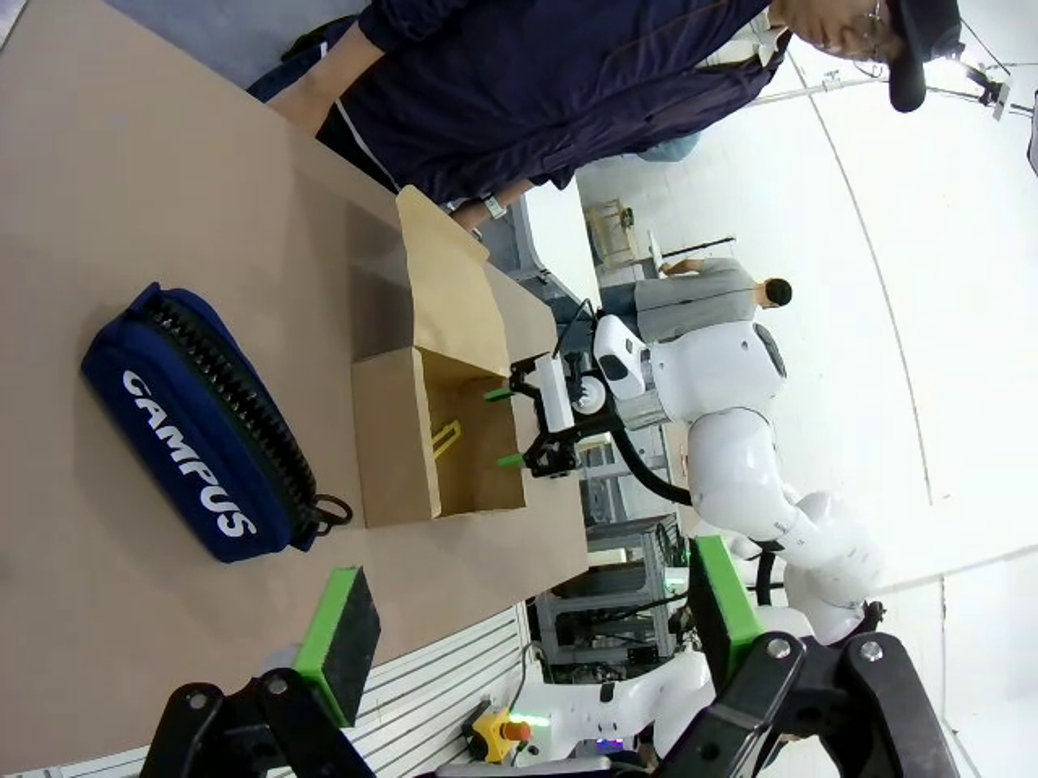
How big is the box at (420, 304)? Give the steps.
True size ≈ 41.2 cm
Edge pixels: (407, 188), (445, 515)
Size in pixels = √((445 - 407)² + (515 - 188)²) = 329 px
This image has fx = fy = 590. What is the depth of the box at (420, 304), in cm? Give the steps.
Depth = focal length · true size / size in pixels = 590 · 41.2 / 329 = 73.9 cm
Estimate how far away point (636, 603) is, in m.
2.575
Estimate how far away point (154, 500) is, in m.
0.371
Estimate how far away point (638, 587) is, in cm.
267.7
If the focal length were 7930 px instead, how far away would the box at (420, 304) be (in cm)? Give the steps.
Depth = focal length · true size / size in pixels = 7930 · 41.2 / 329 = 993.1 cm
